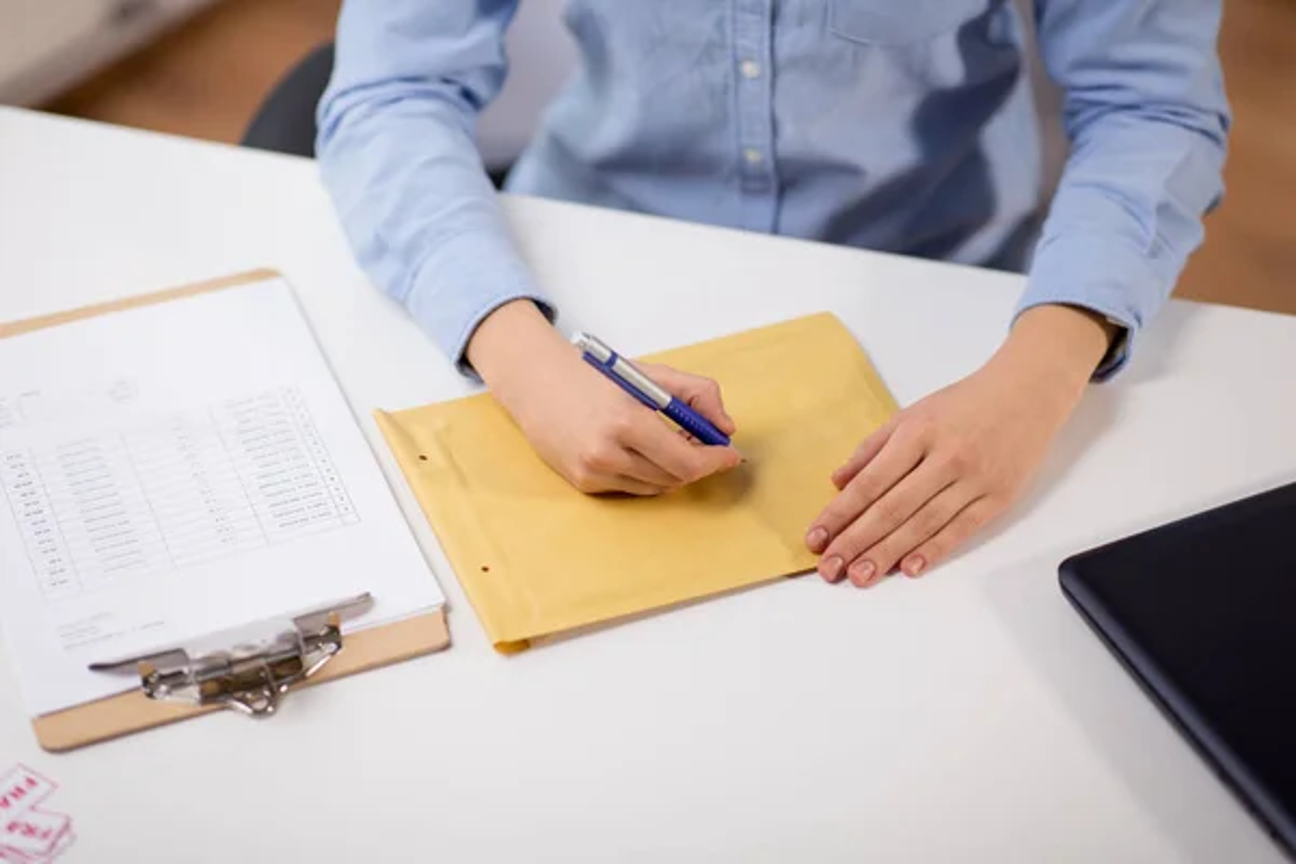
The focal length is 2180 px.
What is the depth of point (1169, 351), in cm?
133.7
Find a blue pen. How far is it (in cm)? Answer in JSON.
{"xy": [646, 389], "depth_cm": 121.2}
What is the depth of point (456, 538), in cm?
119.7
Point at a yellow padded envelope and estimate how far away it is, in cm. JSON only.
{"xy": [642, 538], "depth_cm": 119.9}
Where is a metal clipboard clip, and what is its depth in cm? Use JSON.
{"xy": [245, 662], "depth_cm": 112.7}
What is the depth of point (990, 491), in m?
1.225
